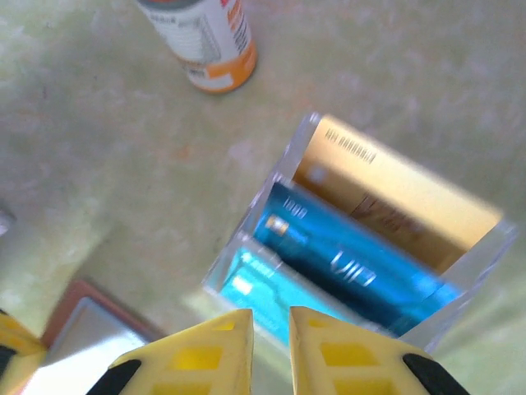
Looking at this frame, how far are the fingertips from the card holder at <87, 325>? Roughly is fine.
It's 17 cm.
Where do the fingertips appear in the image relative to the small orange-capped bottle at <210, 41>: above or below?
The fingertips appear below the small orange-capped bottle at <210, 41> in the image.
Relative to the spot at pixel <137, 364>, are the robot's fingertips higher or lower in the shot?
The robot's fingertips are higher in the shot.
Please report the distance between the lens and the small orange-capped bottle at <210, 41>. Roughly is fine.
It's 17 cm away.
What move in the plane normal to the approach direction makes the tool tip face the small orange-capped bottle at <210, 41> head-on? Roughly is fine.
3 cm left and 8 cm up to line up with the small orange-capped bottle at <210, 41>.
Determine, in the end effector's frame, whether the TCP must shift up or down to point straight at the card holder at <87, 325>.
To aim directly at the card holder at <87, 325>, the end effector must shift, in its own frame, down.
